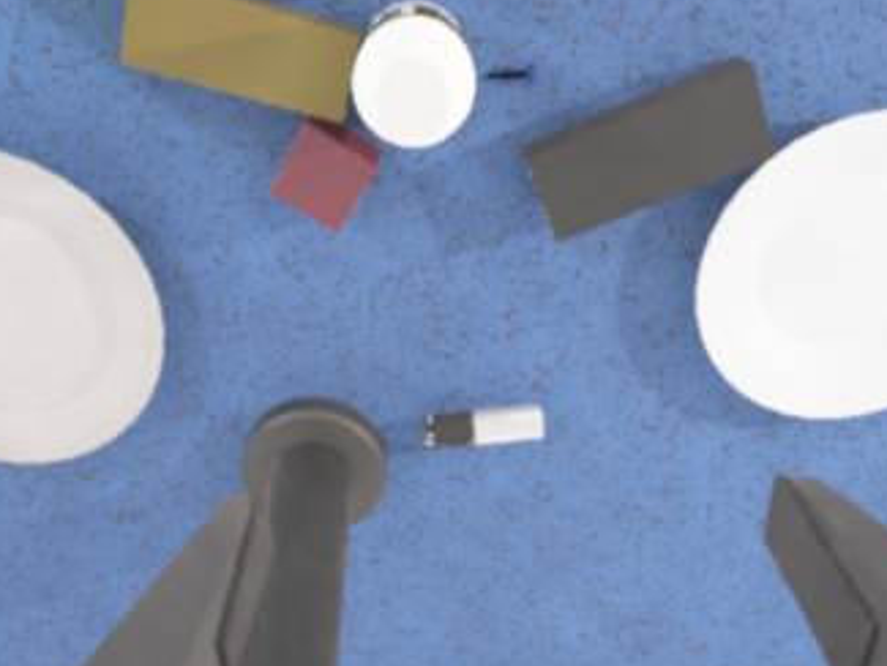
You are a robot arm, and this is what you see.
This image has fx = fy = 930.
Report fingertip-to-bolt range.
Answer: 15.7 inches
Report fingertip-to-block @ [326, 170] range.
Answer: 14.6 inches
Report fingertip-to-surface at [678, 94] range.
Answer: 15.5 inches
